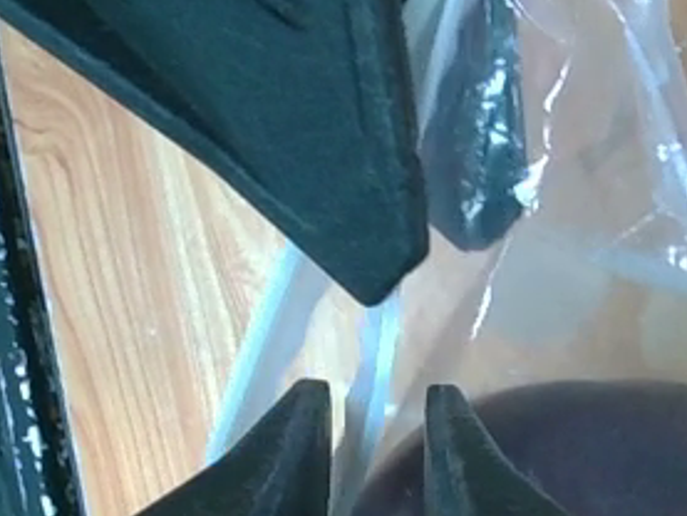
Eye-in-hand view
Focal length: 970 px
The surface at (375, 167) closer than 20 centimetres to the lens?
Yes
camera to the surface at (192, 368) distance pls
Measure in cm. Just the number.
33.0
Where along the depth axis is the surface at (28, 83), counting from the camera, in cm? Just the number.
37.3
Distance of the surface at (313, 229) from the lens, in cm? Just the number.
12.5
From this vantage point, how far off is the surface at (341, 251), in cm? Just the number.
12.4
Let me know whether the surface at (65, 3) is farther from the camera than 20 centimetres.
No
